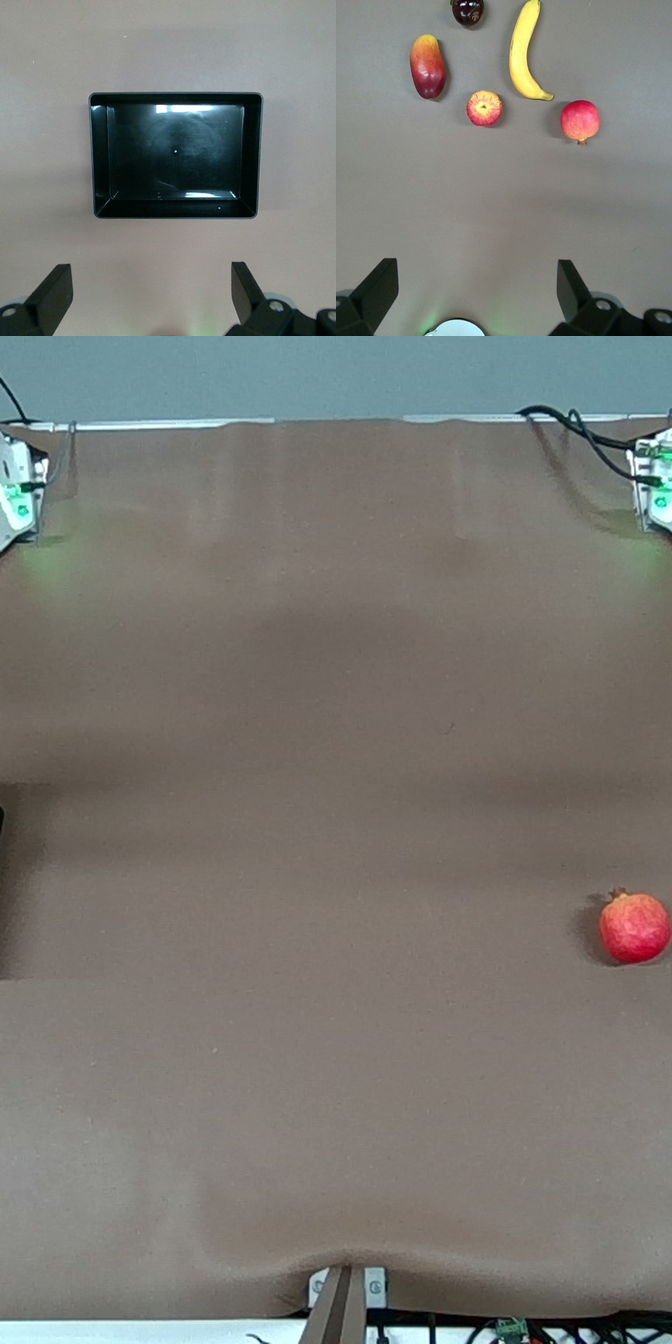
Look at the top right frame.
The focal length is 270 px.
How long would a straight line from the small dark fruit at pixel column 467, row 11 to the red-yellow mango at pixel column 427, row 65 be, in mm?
123

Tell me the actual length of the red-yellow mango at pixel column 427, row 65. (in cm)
11.7

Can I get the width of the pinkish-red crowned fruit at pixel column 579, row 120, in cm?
7.7

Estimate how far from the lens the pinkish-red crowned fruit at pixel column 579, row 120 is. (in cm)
50.7

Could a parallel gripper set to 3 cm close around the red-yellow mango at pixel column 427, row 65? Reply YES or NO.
NO.

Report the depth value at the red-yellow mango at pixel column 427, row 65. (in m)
0.519

